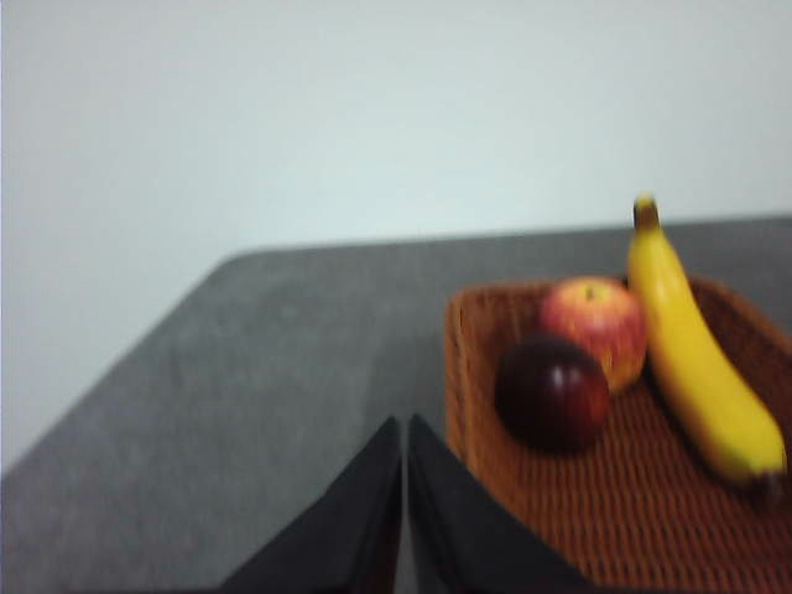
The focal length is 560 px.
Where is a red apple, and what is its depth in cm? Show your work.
Pixel: (589, 309)
Edge pixels: (557, 284), (642, 361)
Size in the image = √((642 − 557)² + (361 − 284)²) = 115 px
Physical size ≈ 7.1 cm
Distance = focal length × physical size / size in the image = 560 × 7.1 / 115 = 34.6 cm
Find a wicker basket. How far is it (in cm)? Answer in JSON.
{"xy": [634, 510], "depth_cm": 28.1}
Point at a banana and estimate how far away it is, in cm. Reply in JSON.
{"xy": [730, 426], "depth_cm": 28.4}
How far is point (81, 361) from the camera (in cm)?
78.6
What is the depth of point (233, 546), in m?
0.292
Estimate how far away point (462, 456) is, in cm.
25.1
